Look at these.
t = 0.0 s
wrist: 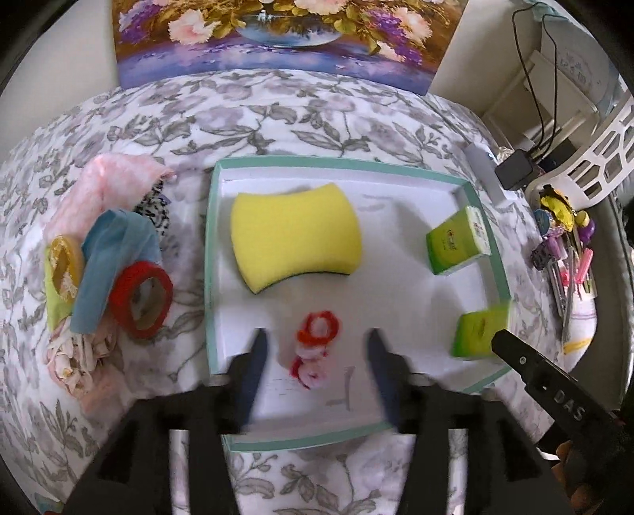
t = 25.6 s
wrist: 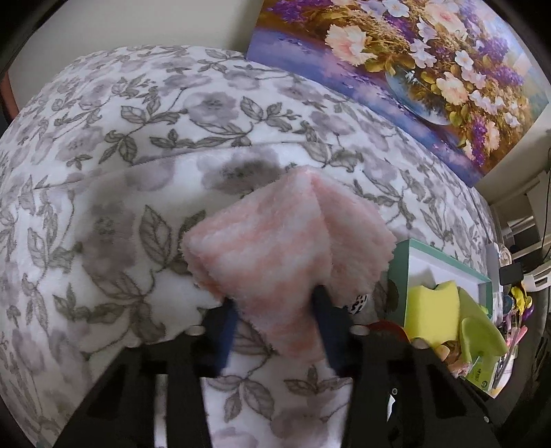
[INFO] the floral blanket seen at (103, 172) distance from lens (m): 0.146
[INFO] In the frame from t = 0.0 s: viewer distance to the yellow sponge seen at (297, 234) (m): 0.175
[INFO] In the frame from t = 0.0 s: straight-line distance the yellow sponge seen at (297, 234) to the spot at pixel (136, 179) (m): 0.137
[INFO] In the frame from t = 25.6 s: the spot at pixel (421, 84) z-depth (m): 0.224
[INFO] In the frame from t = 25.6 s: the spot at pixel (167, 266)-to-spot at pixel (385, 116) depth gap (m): 0.163
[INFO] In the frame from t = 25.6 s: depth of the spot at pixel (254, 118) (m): 0.214
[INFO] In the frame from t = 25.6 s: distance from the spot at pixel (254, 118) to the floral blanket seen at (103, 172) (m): 0.174
